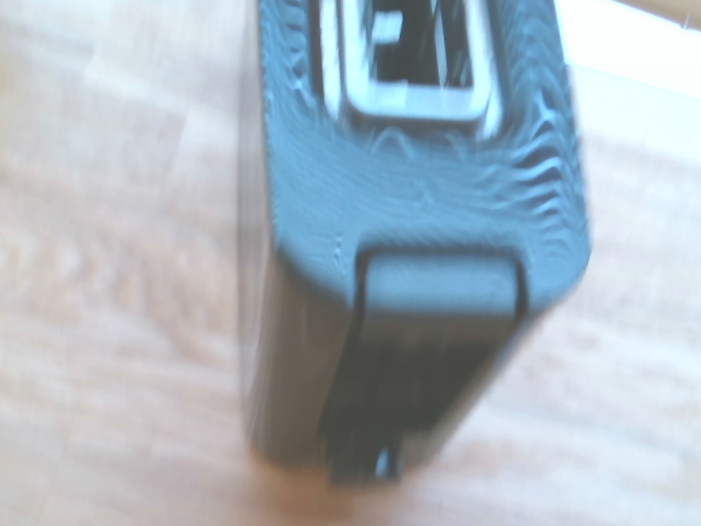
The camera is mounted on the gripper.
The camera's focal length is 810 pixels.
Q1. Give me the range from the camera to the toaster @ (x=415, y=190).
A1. It's 0.188 m away.

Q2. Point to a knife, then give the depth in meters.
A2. I don't see any knife in this image.

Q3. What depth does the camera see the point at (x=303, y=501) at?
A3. Its depth is about 0.299 m.

